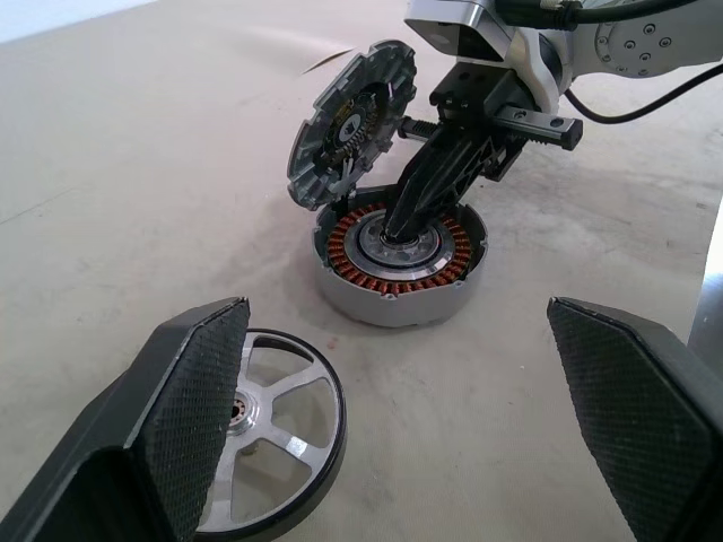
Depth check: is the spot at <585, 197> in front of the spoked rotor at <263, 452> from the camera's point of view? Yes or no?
No
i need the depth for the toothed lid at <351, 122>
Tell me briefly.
The depth is 21.9 cm.
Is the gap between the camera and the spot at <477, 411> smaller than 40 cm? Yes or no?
Yes
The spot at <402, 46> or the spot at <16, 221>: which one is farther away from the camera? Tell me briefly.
That would be the spot at <16, 221>.
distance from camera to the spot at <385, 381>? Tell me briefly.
Close to 21.1 cm.
